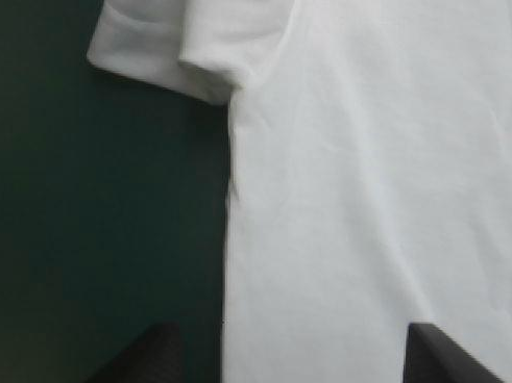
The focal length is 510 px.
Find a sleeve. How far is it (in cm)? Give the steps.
Location: (199, 49)
Opposite edges: (88, 52), (277, 52)
Apparent size = 277 − 88 = 189 px
Physical size ≈ 7.3 cm
Depth = focal length × physical size ÷ apparent size = 510 × 7.3 ÷ 189 = 19.7 cm
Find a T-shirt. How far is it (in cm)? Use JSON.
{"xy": [432, 148], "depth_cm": 21.1}
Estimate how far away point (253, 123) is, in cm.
20.3
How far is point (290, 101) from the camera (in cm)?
20.6
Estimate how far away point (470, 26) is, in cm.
22.5
